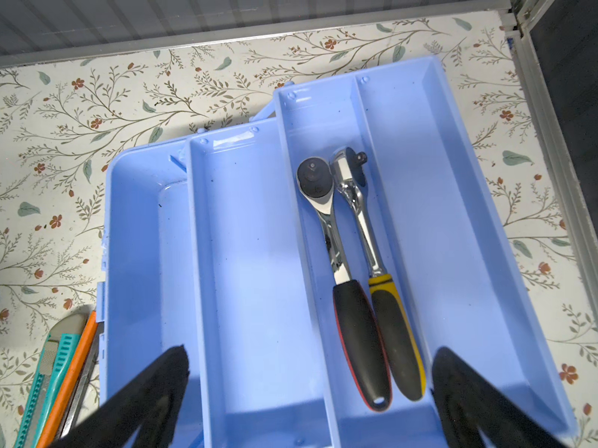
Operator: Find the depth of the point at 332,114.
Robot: ~19.7 cm
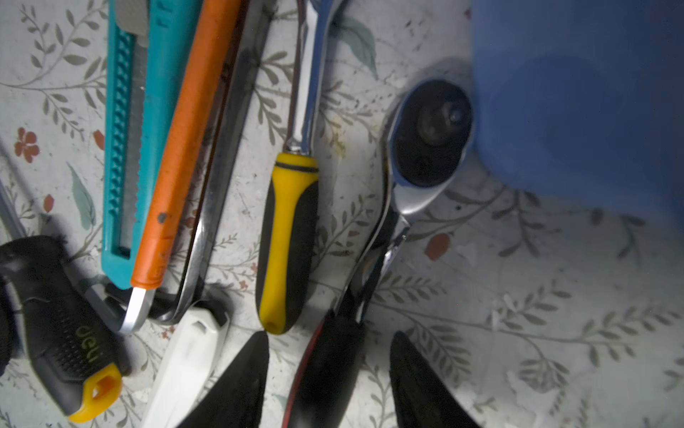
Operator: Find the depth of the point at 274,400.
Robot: ~11.6 cm
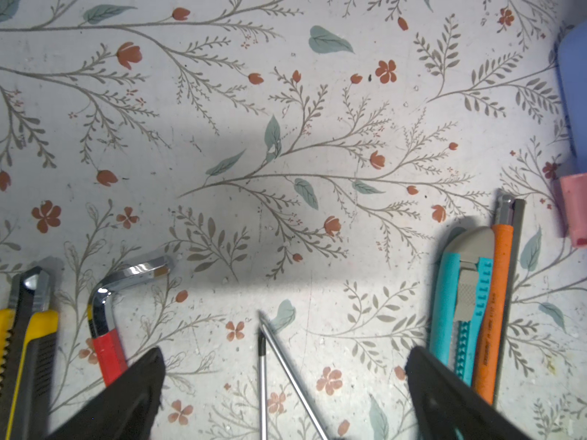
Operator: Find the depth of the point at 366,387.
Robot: ~16.4 cm
